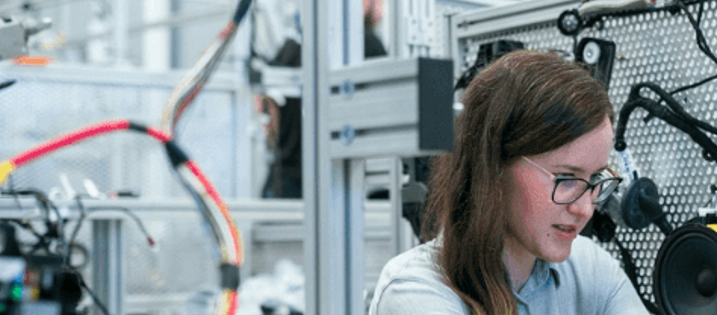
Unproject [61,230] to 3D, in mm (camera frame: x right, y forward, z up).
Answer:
(-630, 2807, -157)

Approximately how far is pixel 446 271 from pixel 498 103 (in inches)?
7.3

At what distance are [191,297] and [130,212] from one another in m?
0.40

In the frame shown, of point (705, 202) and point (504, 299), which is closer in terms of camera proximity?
point (504, 299)

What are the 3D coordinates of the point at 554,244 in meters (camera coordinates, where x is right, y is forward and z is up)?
(0.21, 1.35, -0.09)

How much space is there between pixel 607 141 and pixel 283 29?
3.87m

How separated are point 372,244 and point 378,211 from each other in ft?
0.41

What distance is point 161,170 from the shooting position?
4.07 m

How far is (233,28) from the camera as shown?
2.56ft

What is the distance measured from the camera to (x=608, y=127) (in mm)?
1363

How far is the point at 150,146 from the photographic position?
396 cm

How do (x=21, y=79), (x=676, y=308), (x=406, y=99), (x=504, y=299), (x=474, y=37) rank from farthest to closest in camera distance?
(x=21, y=79)
(x=474, y=37)
(x=676, y=308)
(x=504, y=299)
(x=406, y=99)

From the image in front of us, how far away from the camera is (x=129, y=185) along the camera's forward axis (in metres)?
3.97

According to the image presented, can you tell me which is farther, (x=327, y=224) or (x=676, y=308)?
(x=676, y=308)

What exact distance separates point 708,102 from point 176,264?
92.1 inches

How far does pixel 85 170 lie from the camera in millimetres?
3921

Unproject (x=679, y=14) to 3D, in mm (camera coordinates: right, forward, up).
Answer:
(435, 1713, 194)

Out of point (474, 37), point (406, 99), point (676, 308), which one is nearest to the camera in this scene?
point (406, 99)

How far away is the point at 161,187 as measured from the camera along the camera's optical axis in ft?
13.6

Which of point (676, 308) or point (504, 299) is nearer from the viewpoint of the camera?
point (504, 299)

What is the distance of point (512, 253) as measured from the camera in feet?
4.60

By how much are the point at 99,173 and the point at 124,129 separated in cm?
325

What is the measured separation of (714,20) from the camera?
1.67 meters
